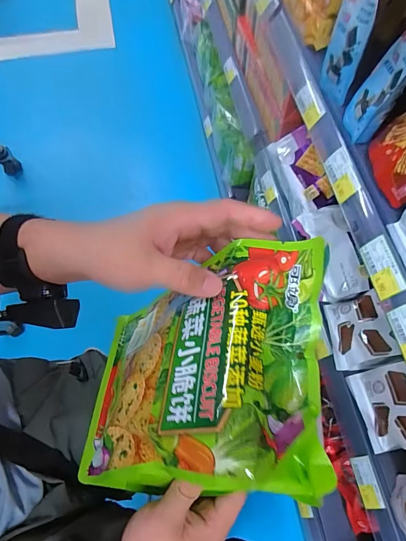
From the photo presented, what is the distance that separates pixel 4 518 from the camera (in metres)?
0.327

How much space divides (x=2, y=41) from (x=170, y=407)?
2.152m

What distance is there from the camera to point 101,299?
106.4 cm

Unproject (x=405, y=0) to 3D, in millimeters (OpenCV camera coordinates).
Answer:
(320, -415, 637)

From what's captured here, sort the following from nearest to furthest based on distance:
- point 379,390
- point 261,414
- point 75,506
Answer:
point 261,414 → point 75,506 → point 379,390

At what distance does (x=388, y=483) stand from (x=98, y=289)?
34.85 inches

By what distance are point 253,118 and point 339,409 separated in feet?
2.738

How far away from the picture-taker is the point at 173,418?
0.246m

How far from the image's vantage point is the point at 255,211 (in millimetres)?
293

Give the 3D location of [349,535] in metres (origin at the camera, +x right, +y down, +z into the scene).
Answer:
(0.326, 0.591, 0.688)

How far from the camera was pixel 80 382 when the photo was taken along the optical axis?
43.3cm

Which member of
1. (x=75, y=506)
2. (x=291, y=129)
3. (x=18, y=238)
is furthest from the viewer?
(x=291, y=129)

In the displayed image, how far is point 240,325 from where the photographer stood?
0.261 m

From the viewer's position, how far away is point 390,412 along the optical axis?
563mm

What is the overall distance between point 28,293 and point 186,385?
18.4 centimetres

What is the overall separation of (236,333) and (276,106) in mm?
794

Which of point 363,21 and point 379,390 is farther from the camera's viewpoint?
point 379,390

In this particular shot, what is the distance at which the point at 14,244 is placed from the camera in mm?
313

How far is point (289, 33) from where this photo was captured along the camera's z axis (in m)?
0.755

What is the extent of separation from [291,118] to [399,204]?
464mm

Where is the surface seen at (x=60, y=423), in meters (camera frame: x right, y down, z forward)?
(-0.175, 0.190, 0.397)

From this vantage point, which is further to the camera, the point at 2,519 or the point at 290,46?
the point at 290,46
